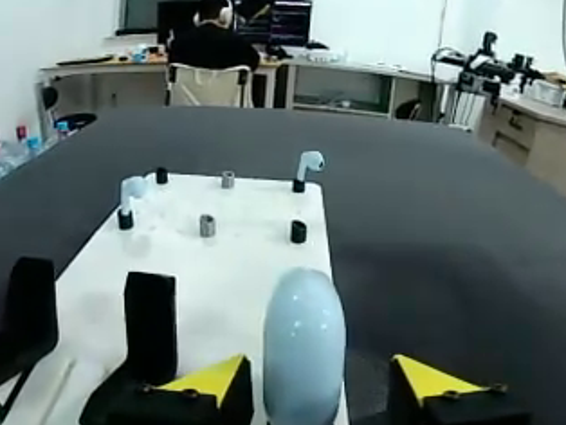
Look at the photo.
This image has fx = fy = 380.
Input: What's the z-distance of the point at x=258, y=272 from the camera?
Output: Estimated at 8.4 inches.
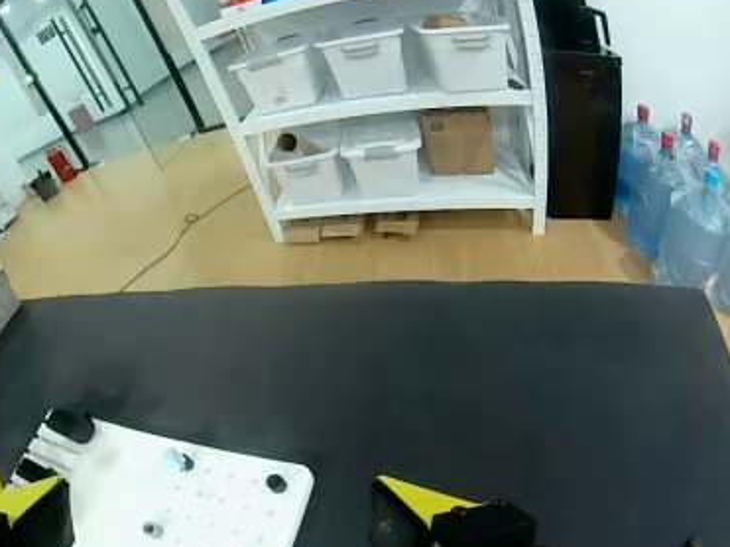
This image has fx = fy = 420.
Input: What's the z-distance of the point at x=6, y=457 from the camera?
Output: Estimated at 11.4 inches.
